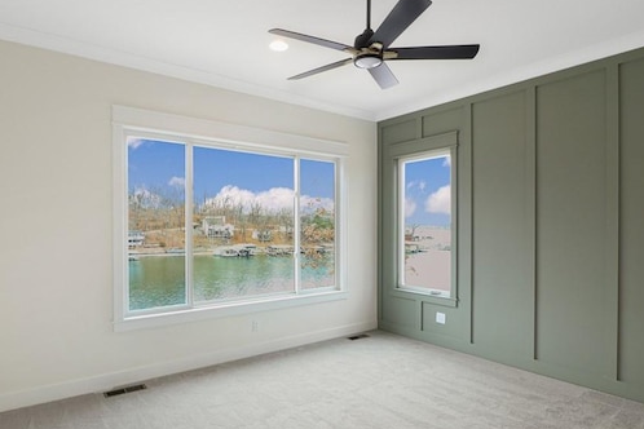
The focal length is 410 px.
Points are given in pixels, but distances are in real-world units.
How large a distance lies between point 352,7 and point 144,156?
2167 mm

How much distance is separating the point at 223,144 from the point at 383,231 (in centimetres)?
231

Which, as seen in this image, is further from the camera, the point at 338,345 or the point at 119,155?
the point at 338,345

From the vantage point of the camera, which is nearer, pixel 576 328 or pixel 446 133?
pixel 576 328

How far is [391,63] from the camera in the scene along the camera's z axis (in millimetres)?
3799

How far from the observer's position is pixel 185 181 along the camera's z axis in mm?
3888

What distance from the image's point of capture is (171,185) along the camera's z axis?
12.5 feet

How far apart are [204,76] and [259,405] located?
2924 mm

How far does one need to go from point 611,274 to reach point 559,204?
70 centimetres

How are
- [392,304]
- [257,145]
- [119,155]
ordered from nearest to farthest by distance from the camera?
[119,155] → [257,145] → [392,304]

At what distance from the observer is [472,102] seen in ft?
14.2

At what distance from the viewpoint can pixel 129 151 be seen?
11.8ft

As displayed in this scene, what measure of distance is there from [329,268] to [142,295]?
2196 millimetres

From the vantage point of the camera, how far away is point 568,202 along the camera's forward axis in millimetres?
3628

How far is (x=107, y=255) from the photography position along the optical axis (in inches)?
132

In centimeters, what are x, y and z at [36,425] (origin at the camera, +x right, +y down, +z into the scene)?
(-191, 142, 264)

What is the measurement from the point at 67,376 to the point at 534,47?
4.55 meters

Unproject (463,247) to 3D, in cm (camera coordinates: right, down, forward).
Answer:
(149, 36, 439)

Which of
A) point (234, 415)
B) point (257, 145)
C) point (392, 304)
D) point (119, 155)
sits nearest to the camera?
point (234, 415)

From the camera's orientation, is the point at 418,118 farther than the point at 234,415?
Yes

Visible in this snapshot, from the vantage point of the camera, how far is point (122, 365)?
3.37 meters

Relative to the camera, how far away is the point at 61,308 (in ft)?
10.2

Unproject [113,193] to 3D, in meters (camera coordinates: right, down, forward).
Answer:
(-1.73, -0.17, 3.38)
